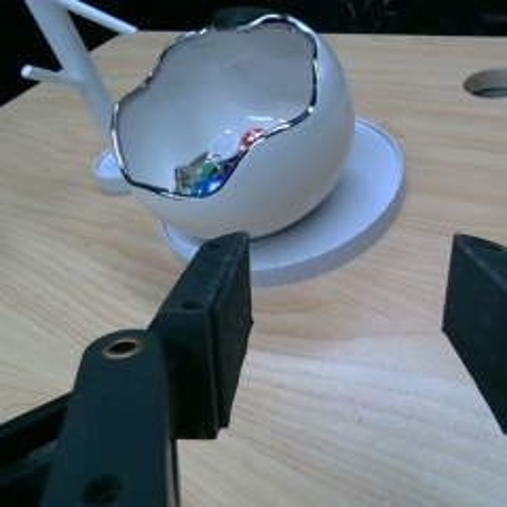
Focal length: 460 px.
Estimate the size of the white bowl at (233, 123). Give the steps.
Physical span ≈ 13.2 cm
Edge pixels: (116, 158), (351, 106)
Span in the image = √((351 − 116)² + (158 − 106)²) = 241 px
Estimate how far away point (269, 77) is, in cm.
28.9
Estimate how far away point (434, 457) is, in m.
0.185
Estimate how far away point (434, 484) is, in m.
0.178
